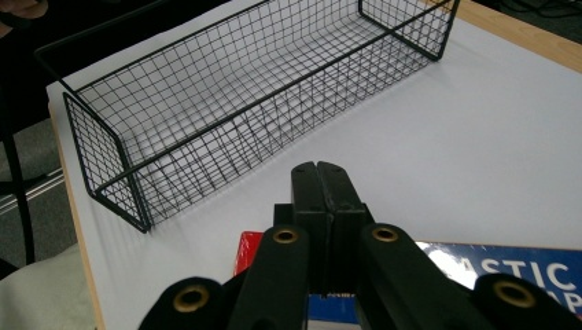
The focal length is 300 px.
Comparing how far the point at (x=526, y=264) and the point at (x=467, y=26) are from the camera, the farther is the point at (x=467, y=26).
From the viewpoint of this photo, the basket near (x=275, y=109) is 0.34 m away.
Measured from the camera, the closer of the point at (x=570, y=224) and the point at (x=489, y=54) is the point at (x=570, y=224).
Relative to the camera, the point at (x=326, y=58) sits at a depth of 0.38 m.
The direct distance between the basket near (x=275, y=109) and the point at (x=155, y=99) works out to 0.16 m.
